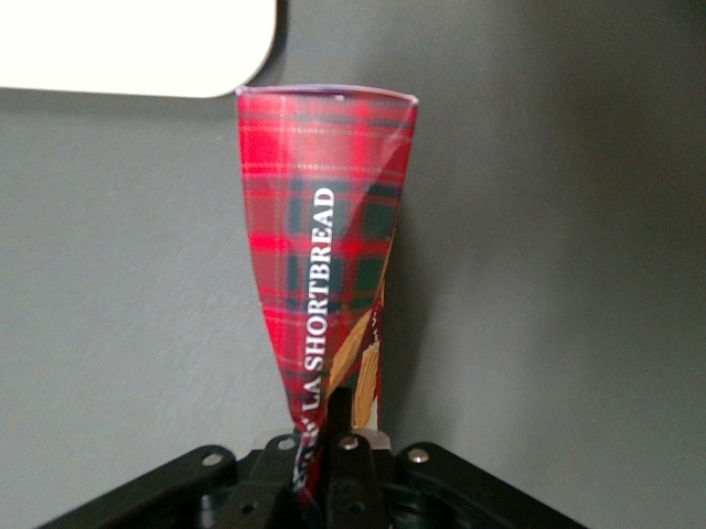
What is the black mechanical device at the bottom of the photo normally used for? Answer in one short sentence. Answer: It is a gripper used for grasping and holding objects.
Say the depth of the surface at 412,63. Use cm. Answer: About 20.2 centimeters.
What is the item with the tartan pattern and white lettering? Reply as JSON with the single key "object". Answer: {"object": "shortbread package"}
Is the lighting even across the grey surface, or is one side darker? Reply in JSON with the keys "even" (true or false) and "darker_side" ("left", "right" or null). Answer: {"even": false, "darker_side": "right"}
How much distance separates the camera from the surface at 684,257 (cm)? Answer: About 21.7 centimeters.
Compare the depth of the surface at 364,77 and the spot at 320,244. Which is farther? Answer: The surface at 364,77.
